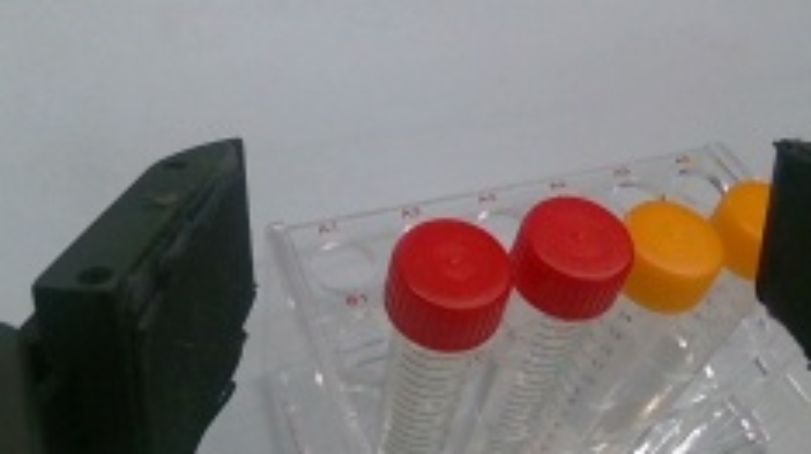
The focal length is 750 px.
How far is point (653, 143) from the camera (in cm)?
36.4
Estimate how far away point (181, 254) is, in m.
0.077
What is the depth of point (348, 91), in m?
0.354
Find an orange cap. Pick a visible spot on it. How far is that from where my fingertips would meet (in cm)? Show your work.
Where the fingertips would meet: pixel (498, 219), depth ~ 11.2 cm
Orange cap: pixel (677, 240), depth ~ 14.6 cm
Forward = object depth - fingertip depth = 14.6 - 11.2 = 3.4 cm
Right of the fingertips ~ 3.8 cm
Down from the fingertips ~ 0.6 cm
Distance = sqrt(forward**2 + right**2 + down**2) = sqrt(3.4**2 + 3.8**2 + 0.6**2) = 5.1 cm
